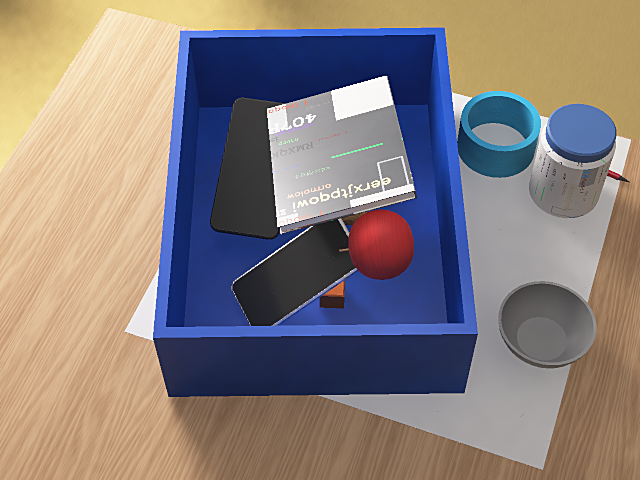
What's the physical length of the jar (centimetres)? A rough figure will do. -> about 13 cm
How wide is the jar, so I know how far to open the claw (centimetres)? A rough figure will do. -> about 8 cm
What length does the phone @ (295, 275) have (centimetres)? A rough figure will do. -> about 14 cm
How far away from the viewer does the book sit (centimetres)? A rough figure will do. -> about 111 cm
